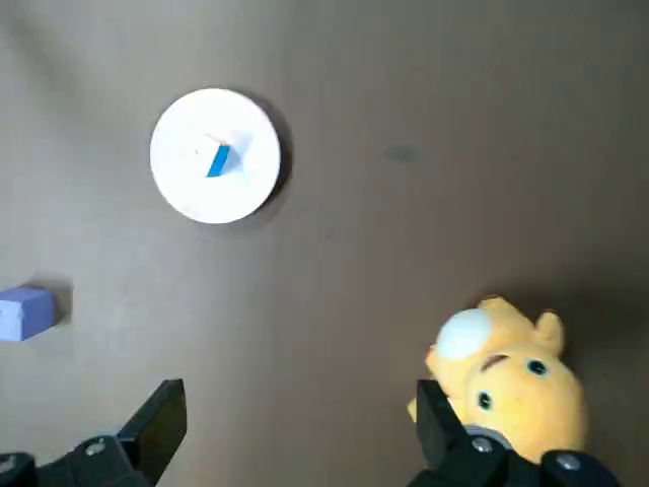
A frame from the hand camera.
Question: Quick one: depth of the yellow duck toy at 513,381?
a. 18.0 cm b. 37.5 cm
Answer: b

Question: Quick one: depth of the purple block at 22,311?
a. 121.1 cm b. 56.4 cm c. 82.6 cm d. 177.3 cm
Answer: b

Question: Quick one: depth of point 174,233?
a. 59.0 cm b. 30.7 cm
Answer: a

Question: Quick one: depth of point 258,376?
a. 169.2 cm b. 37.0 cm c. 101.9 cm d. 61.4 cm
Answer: d

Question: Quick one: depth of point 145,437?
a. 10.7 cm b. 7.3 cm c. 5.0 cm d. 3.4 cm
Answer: a

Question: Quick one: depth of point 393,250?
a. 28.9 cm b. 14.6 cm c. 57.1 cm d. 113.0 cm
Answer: c

